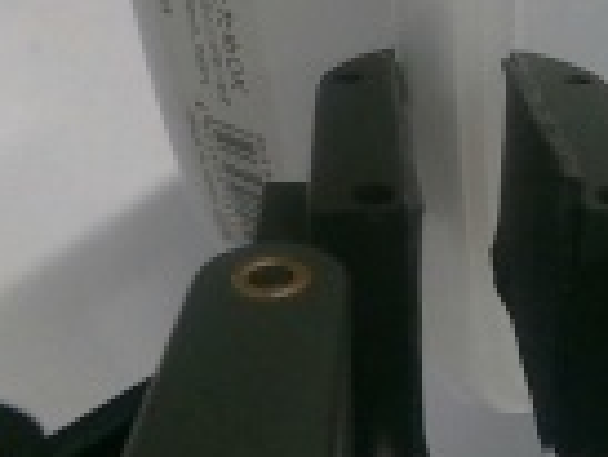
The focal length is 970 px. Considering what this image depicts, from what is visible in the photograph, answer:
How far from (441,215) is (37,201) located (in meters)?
0.099

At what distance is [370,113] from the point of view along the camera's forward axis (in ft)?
0.332

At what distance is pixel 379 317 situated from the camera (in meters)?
0.085

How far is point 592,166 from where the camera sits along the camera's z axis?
0.288 feet

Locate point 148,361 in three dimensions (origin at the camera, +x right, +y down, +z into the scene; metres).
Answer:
(-0.028, 0.025, 0.186)

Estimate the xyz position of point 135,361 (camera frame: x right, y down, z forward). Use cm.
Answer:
(-3.1, 2.4, 18.5)

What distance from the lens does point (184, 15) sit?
5.99 inches

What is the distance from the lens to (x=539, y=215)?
93 mm

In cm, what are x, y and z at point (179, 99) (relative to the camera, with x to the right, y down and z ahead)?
(-2.1, -2.2, 16.7)

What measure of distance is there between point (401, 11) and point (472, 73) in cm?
1.2

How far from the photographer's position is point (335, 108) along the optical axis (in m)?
0.103

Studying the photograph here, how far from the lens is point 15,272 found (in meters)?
0.187

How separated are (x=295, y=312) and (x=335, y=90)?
41mm

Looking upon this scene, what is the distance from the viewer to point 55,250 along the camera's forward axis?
0.629 ft

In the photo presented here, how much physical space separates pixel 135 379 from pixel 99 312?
15mm

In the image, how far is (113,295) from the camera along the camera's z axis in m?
0.191

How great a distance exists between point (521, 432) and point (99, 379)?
87mm
